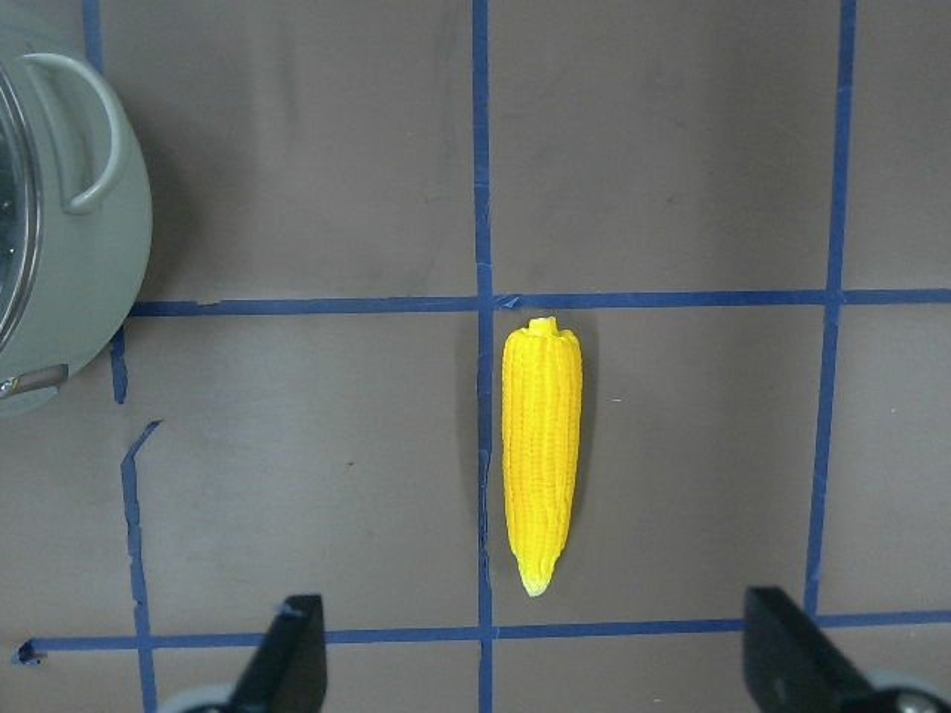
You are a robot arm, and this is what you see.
Looking at this image, is the pot at (75, 181) to the left of the gripper? Answer in JSON. Answer: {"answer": true}
Moving left or right — which one takes the gripper toward the corn? Answer in JSON. Answer: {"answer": "right"}
moving the gripper 100 mm forward: do the fingertips end up short of the corn? Answer in JSON. Answer: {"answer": true}
Which vertical direction in the image should the gripper move in to avoid contact with the corn? Answer in JSON. Answer: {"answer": "down"}
For the pot at (75, 181) to reach the corn, which vertical direction in the image does it need to move? Answer in JSON. Answer: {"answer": "down"}
